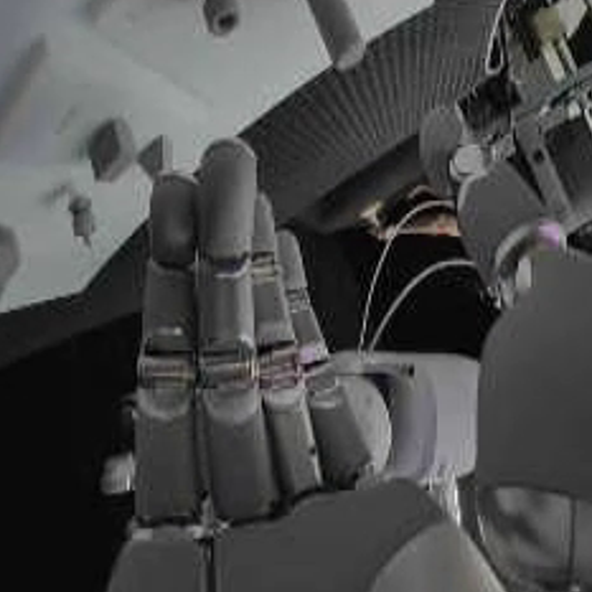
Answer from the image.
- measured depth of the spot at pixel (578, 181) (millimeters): 904
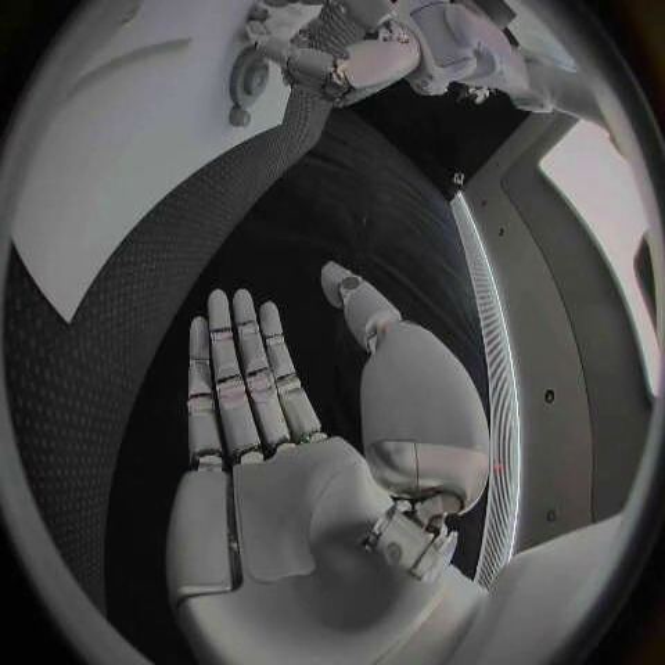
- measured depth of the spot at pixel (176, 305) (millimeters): 236
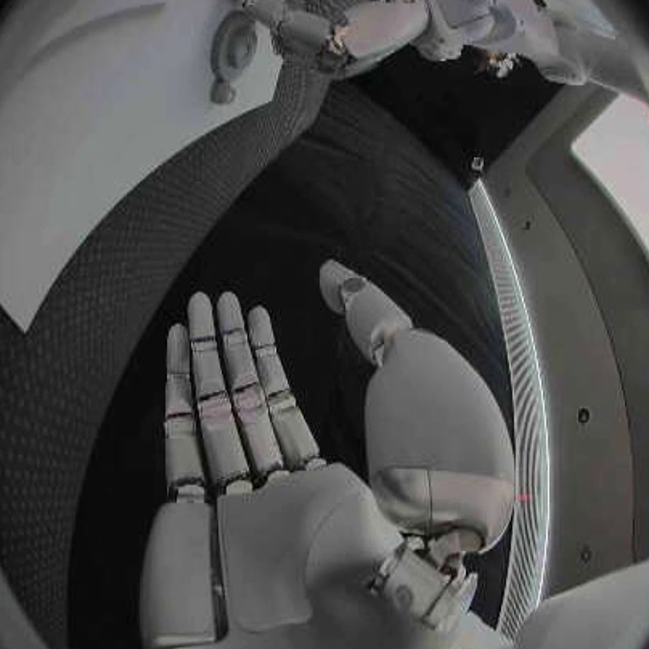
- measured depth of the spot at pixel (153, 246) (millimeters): 195
